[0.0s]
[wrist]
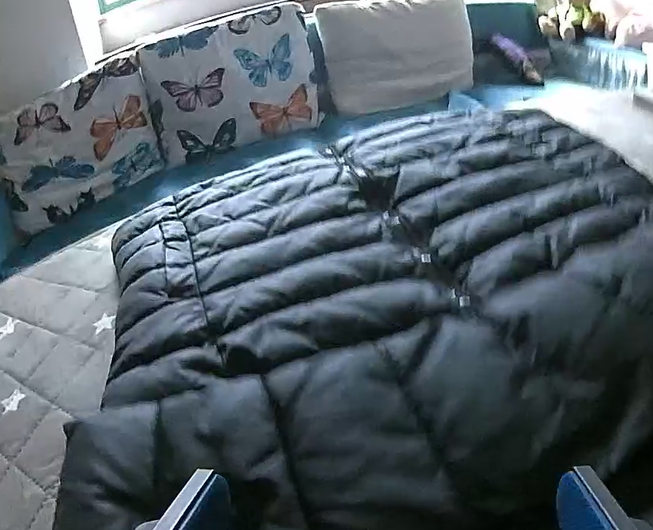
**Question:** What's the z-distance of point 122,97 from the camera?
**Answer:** 63.8 inches.

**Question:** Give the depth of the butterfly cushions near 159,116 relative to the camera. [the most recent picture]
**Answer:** 66.2 inches.

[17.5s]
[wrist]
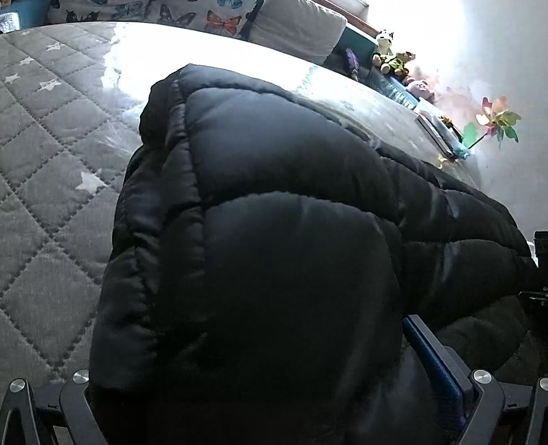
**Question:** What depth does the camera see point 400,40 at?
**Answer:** 77.2 inches.

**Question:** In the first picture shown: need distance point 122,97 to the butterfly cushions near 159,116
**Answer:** 6.8 inches.

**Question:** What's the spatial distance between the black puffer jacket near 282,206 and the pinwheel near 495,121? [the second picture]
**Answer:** 66.6 inches.

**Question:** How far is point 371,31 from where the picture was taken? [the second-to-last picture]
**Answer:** 67.3 inches.

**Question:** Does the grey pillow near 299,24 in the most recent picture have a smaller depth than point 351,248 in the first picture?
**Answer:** No.

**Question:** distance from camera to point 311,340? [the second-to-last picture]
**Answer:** 9.9 inches.

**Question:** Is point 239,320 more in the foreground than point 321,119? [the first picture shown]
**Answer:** Yes.

